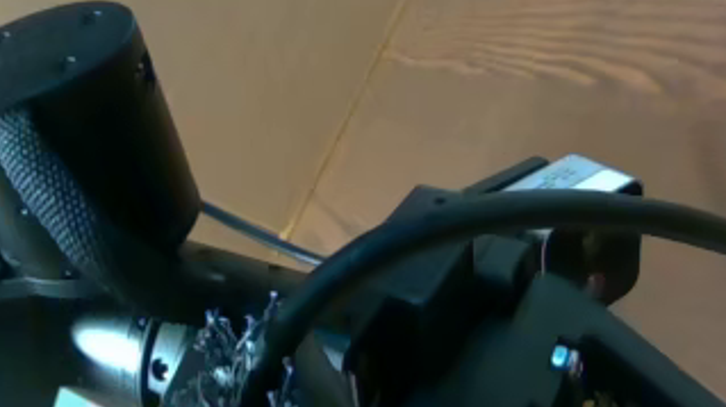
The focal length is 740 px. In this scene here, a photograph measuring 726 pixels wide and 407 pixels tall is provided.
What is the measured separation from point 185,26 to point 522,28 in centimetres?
41.4

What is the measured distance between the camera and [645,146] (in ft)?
1.481

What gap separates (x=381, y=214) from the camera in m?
0.735

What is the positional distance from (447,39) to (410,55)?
8.1 centimetres

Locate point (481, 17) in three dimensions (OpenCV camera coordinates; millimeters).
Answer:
(111, -179, 718)

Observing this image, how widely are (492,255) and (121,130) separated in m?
0.088

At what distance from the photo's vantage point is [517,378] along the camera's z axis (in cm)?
15.8

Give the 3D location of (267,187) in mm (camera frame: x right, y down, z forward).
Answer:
(-122, -21, 931)

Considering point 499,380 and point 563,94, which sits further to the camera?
point 563,94

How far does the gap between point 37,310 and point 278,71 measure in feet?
2.413

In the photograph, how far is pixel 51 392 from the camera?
205 millimetres

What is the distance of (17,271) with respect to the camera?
18.1 centimetres

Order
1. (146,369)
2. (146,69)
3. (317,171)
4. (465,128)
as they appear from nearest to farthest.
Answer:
(146,69) < (146,369) < (465,128) < (317,171)

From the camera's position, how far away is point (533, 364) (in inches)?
6.31

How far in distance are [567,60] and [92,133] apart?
461 millimetres

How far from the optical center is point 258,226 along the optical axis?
941 mm

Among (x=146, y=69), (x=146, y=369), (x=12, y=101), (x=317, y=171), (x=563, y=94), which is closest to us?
(x=12, y=101)

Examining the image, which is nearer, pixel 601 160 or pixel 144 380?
pixel 144 380

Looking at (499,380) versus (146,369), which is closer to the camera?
(499,380)

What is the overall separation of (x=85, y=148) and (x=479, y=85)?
542 millimetres

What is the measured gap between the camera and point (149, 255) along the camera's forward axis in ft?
0.591

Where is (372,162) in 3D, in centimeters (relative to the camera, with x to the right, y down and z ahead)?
(0.7, -4.6, 81.7)

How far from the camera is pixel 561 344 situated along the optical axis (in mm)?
165
